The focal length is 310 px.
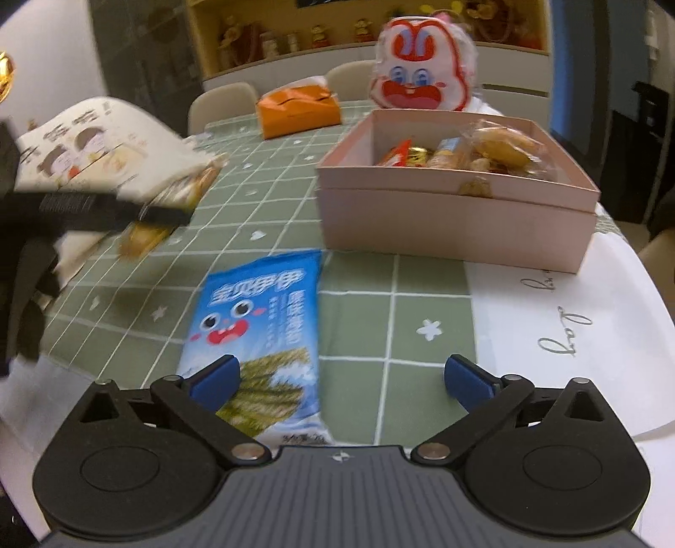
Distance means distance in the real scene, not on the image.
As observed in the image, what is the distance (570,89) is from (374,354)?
11.914 ft

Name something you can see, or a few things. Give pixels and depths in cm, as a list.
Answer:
- blue seaweed packet (257, 332): 16.8 cm
- cream tote bag (101, 139): 33.6 cm
- white cloth (561, 337): 15.3 cm

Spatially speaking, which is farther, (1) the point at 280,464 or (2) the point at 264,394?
(2) the point at 264,394

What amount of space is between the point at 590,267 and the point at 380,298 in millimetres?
172

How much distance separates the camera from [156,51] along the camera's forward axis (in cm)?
123.1

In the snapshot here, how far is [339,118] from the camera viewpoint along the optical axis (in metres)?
0.556

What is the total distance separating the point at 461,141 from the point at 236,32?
1766 millimetres

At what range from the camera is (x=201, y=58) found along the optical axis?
1.248m

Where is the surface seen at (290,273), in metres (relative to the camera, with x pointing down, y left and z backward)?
(-0.007, 0.032, -0.202)

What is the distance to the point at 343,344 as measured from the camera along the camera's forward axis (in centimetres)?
17.5

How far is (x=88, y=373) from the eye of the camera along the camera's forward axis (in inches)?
6.98

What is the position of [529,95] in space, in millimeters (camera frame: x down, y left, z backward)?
(-839, -838, -1019)

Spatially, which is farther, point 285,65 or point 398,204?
point 285,65

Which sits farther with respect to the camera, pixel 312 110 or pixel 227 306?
pixel 312 110

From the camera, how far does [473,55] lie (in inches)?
16.15

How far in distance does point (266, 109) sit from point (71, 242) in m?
0.408

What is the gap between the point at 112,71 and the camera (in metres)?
1.296

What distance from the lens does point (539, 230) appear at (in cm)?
17.9
